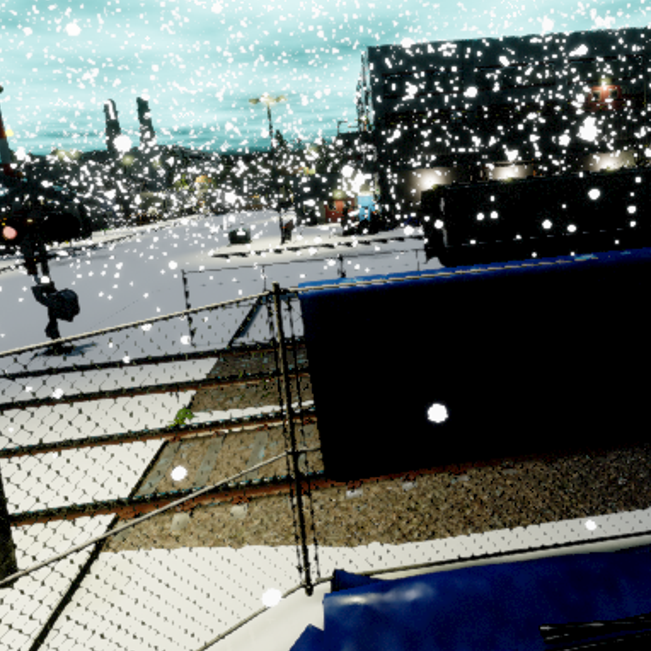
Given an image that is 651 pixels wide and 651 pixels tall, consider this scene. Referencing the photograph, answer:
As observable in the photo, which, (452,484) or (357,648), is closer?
(357,648)

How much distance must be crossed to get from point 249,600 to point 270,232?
44.5m

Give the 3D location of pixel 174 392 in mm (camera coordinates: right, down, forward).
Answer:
(-2996, 1230, 11841)

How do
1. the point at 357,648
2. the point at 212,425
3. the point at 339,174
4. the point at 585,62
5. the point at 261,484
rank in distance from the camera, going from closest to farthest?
1. the point at 357,648
2. the point at 261,484
3. the point at 212,425
4. the point at 585,62
5. the point at 339,174

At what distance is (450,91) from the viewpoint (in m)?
43.2

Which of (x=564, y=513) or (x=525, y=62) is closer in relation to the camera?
(x=564, y=513)

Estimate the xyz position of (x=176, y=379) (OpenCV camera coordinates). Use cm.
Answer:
(-318, 103, 1267)

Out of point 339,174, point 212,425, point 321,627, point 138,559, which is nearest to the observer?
point 321,627

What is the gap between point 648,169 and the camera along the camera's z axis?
55.1 feet

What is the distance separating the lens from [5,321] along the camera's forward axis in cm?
2282

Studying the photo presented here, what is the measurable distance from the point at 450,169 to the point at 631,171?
2933 cm

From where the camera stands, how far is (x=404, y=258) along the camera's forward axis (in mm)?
27925

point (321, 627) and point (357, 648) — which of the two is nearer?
point (357, 648)

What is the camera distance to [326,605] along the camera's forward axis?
5370 mm

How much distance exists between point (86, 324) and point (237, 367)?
9.92 metres

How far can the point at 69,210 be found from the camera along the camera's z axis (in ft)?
153

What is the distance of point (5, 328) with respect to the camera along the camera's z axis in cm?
2153

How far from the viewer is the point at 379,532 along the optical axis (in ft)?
22.3

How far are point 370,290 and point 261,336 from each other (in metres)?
11.1

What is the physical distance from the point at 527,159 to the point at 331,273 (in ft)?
92.3

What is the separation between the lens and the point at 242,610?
601 centimetres

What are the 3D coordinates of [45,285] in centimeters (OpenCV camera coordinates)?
(-746, -126, 1554)

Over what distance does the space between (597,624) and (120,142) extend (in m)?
6.24
